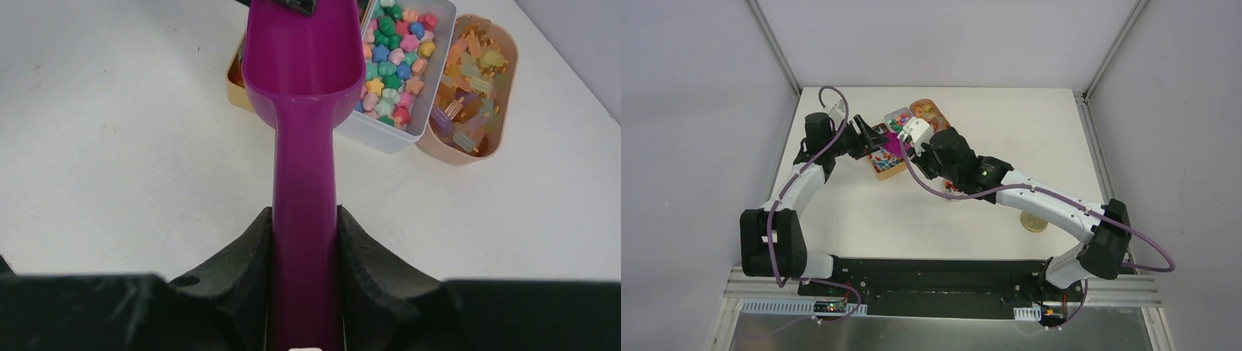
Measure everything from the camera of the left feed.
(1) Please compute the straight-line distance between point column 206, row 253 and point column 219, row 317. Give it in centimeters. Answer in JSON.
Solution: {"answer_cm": 33.0}
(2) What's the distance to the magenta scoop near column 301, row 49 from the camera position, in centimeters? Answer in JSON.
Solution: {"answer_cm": 17.2}
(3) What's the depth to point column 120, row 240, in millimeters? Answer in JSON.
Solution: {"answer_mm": 346}
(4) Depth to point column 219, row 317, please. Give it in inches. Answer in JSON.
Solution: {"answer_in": 2.0}
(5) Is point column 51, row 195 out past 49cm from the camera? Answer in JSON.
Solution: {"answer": false}
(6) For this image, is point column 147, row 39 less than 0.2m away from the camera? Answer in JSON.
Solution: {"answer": false}
